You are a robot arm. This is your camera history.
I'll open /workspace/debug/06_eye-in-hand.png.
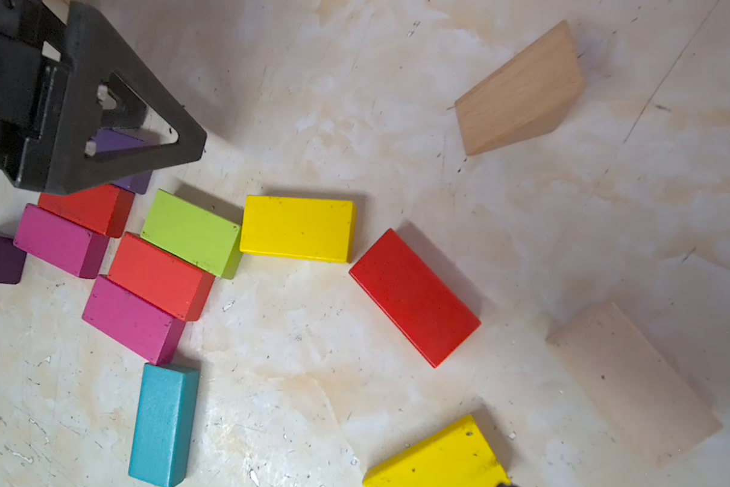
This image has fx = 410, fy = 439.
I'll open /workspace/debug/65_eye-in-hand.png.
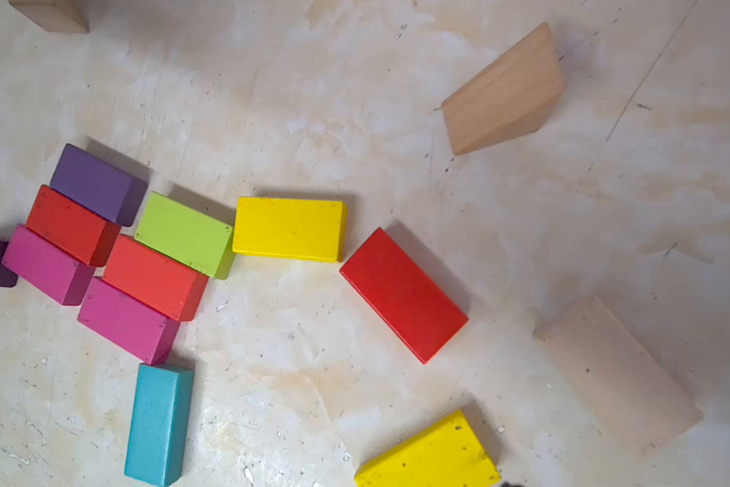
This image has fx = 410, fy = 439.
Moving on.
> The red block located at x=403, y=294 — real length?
0.060 m
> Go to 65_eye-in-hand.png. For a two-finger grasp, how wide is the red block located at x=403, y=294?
0.030 m
